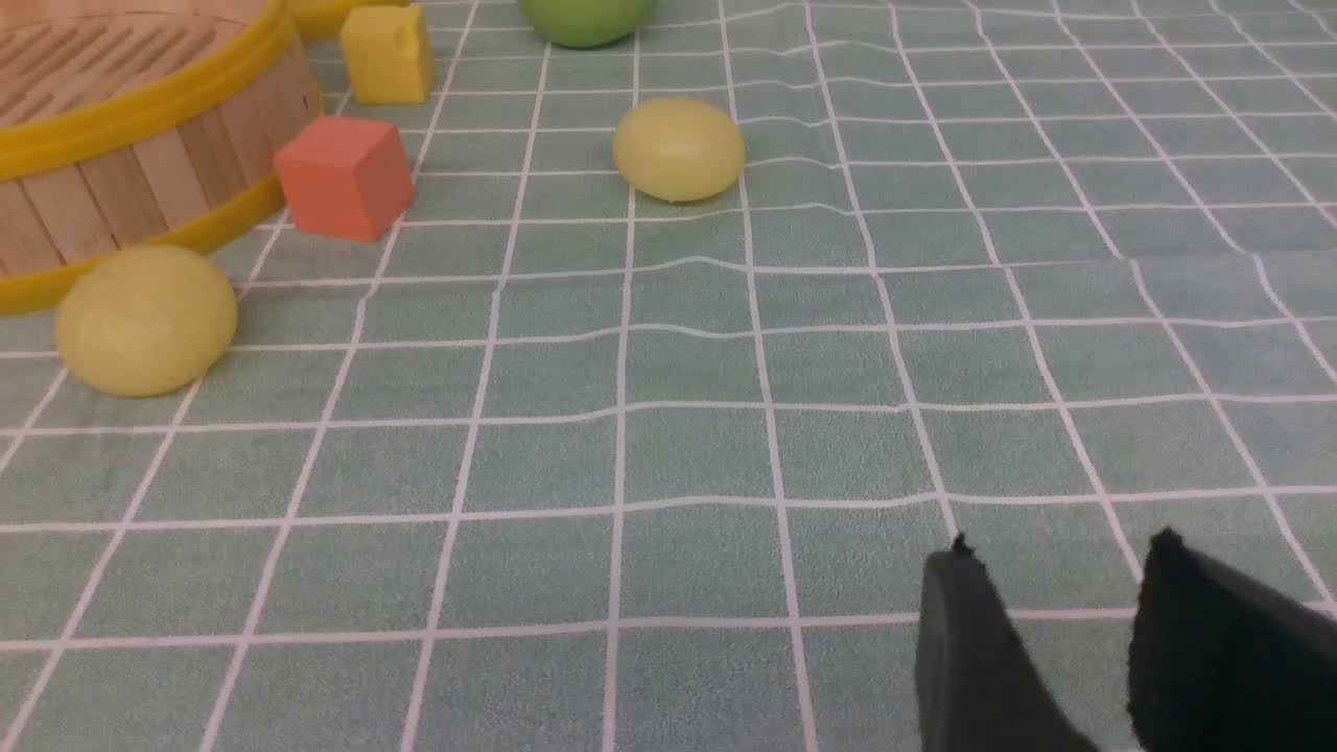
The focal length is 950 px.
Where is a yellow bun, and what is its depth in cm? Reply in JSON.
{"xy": [146, 314], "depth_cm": 32.5}
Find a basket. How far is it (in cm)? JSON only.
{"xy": [160, 92], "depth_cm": 37.4}
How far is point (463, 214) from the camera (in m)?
0.408
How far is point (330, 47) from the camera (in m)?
0.562
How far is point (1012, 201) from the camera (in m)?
0.407
